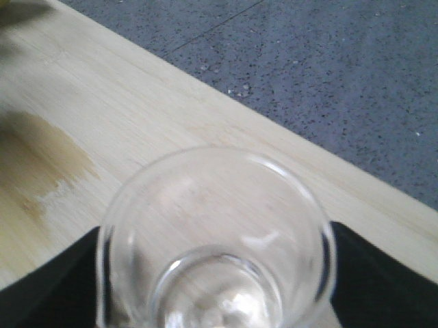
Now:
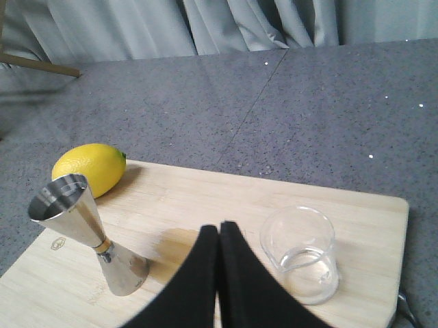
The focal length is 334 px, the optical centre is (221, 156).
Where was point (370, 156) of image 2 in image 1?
[417, 133]
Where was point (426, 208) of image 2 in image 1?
out of view
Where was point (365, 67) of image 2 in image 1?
out of view
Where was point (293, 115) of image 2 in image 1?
[319, 31]
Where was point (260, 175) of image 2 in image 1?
[228, 93]
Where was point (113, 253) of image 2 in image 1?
out of view
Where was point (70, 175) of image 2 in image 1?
out of view
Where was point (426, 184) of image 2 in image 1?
out of view
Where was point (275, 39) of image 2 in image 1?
out of view
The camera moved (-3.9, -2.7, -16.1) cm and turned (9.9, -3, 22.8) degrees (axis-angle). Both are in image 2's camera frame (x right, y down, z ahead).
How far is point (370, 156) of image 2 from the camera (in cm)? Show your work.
Same point in image 1: (417, 133)
Lens distortion: small
Without the rotation = (417, 133) rotated by (-9.9, 3, -22.8) degrees = (424, 111)
Disparity in x = 424 - 370 = 54 px
Pixels from centre = 424 - 221 = 203 px
Depth = (focal length * move right - pixels from centre * move ahead) / disparity = (334 * (-3.9) - 203 * (-16.1)) / 54 = (-1302.6 - (-3268.3)) / 54 = 1965.7 / 54 = 36.4 cm
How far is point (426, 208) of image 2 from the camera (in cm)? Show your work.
Same point in image 1: out of view, so can't triangulate
Estimated depth ~ 30.1 cm
